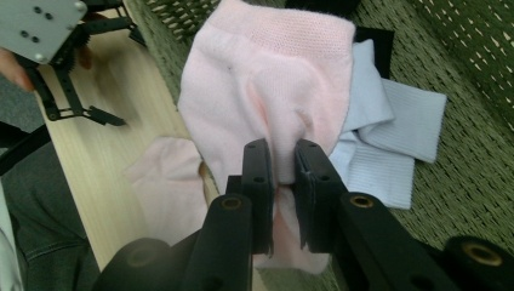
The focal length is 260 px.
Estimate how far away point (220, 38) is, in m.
0.133
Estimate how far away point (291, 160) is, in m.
0.111
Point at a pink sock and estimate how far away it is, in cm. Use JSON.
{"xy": [267, 75], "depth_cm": 11.7}
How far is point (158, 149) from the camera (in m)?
0.303
